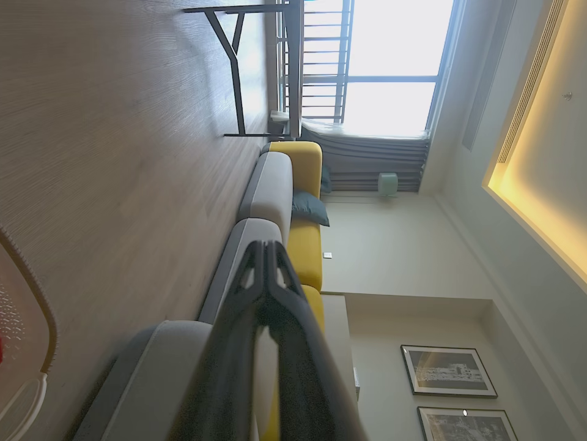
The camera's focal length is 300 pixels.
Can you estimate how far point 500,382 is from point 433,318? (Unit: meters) 0.616
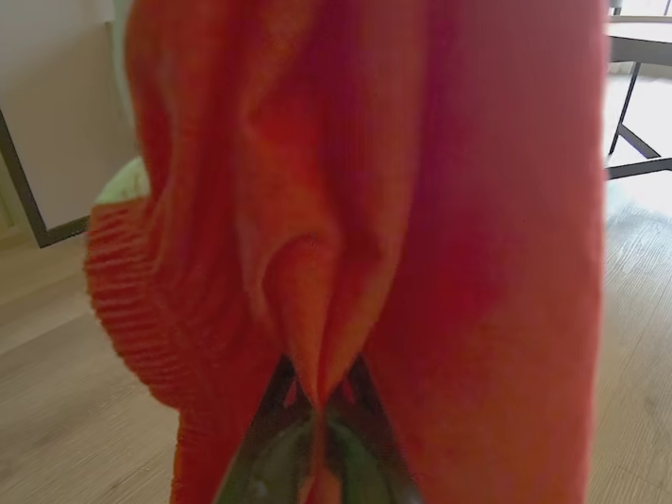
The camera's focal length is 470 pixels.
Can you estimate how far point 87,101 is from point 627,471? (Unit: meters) 1.438
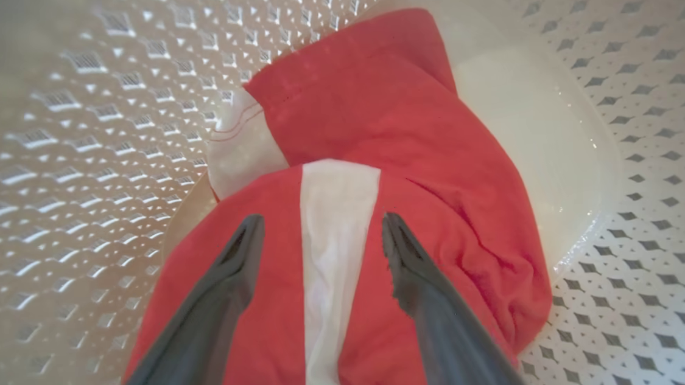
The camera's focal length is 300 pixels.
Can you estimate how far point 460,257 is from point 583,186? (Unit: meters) 0.088
